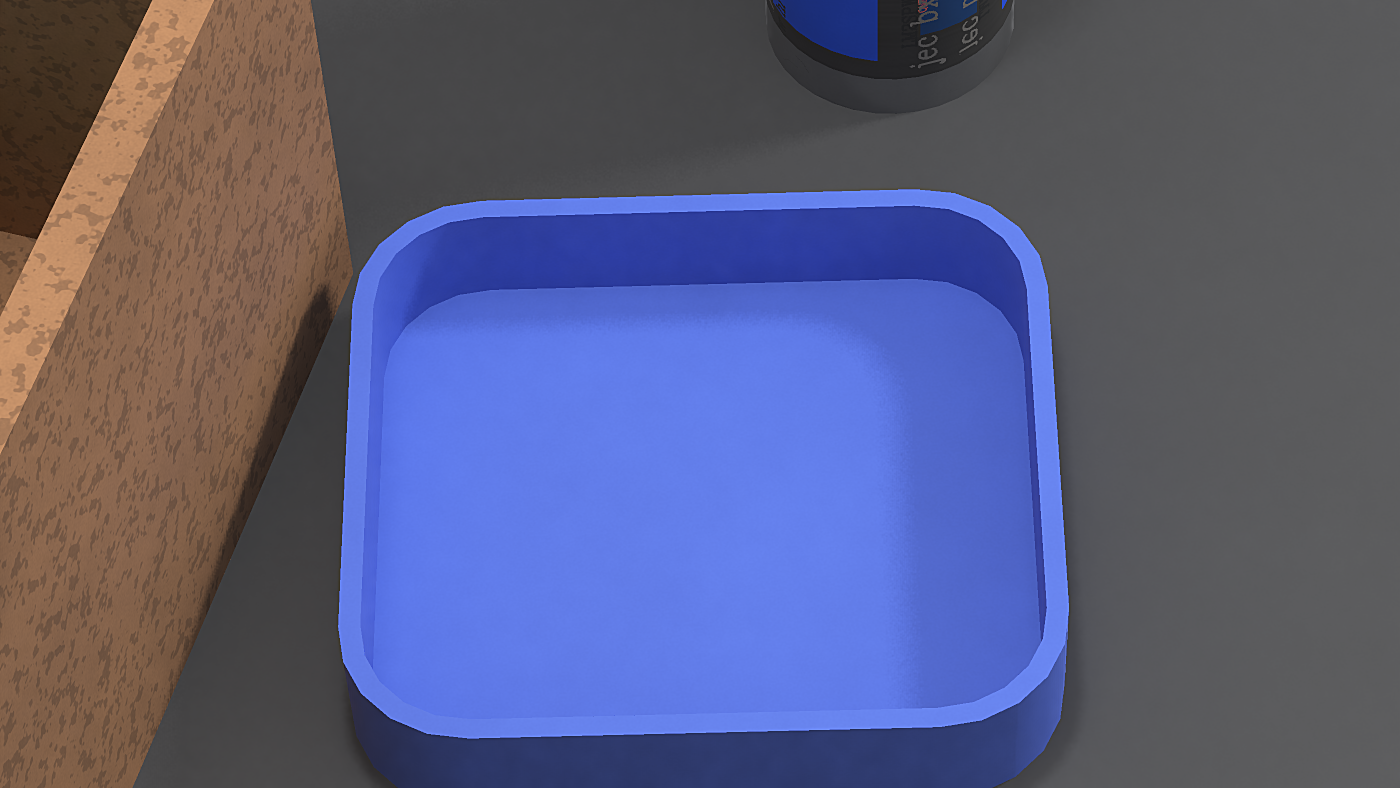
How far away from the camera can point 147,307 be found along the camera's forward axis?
1.074 meters

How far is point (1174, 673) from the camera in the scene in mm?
1155

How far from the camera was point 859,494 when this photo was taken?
1.186m

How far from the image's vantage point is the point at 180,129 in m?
1.068

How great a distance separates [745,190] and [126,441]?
0.768ft

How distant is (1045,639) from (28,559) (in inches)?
9.97

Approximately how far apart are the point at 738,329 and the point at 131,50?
0.219m

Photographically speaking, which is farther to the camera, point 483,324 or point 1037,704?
point 483,324

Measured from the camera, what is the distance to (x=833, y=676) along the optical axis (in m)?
1.154

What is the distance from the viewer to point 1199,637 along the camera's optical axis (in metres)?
1.161

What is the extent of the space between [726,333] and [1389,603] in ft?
0.622

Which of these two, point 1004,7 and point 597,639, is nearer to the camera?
point 597,639

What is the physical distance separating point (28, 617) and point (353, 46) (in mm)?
291

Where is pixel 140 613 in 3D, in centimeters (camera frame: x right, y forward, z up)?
(-13.7, 112.0, -5.4)

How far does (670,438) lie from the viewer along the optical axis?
1.198 m

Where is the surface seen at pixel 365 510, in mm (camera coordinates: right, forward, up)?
(-84, 1151, -29)

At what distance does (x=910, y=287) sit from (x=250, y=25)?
8.41 inches

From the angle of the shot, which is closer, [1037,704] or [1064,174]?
[1037,704]

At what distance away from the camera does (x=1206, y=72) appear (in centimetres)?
126.8

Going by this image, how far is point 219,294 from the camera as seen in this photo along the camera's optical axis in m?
1.125

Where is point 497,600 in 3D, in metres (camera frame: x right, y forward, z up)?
(-0.052, 1.171, -0.053)
